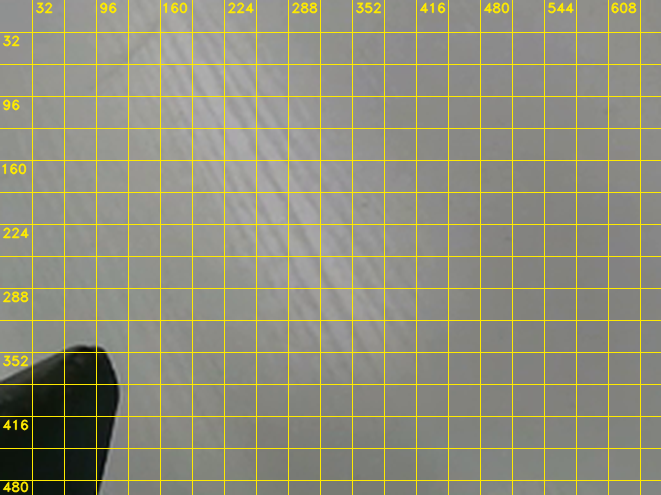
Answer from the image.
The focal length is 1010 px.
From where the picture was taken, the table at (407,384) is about 0.329 m away.
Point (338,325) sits 0.335 m from the camera.
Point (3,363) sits 0.334 m from the camera.
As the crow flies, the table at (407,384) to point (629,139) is 0.119 m.
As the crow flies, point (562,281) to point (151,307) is 0.137 m.
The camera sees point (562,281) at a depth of 0.338 m.
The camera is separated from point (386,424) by 0.325 m.
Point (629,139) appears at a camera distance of 0.352 m.
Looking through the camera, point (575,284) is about 0.337 m away.
